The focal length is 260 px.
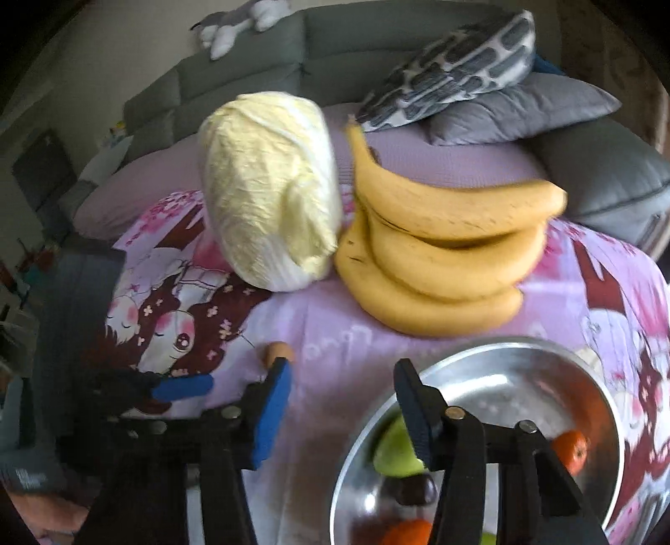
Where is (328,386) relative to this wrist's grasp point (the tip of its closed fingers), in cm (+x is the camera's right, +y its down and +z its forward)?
(-1.0, 3.4, 6.1)

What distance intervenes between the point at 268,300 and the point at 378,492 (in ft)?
0.644

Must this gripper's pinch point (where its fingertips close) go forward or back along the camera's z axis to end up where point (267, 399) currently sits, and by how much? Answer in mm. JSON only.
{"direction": "back", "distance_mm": 44}

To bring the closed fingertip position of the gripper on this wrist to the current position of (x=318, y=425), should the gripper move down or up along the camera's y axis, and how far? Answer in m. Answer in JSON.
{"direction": "down", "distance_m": 0.060}

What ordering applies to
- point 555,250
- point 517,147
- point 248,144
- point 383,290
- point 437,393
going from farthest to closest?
point 517,147 > point 555,250 > point 383,290 > point 248,144 > point 437,393

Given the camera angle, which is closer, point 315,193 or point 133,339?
point 315,193

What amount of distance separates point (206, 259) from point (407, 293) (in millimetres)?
253

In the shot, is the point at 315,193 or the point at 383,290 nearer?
the point at 315,193

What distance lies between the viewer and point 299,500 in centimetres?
13.9

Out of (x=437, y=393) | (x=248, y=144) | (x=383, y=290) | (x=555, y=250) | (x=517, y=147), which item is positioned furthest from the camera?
(x=517, y=147)

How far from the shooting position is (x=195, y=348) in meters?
0.228

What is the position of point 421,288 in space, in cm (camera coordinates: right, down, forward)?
(5.7, -0.5, 17.5)

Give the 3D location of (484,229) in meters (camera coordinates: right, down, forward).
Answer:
(0.101, -0.045, 0.155)

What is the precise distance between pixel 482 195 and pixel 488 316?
9.7 cm

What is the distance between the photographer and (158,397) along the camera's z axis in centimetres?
14.5

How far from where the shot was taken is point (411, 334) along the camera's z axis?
0.667 ft

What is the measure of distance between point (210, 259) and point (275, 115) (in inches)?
8.95

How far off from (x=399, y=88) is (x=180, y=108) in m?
1.239

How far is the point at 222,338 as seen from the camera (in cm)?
23.0

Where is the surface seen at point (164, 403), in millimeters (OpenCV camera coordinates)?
(-173, 107, 195)

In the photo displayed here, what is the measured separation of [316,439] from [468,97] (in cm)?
52.7

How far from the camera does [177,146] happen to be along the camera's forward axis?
86.9cm

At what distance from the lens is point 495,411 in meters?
0.155

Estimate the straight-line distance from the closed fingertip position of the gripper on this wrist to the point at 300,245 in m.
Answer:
0.078

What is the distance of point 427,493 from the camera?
0.395ft

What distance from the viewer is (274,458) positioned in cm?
16.0

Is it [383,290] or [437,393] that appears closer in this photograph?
[437,393]
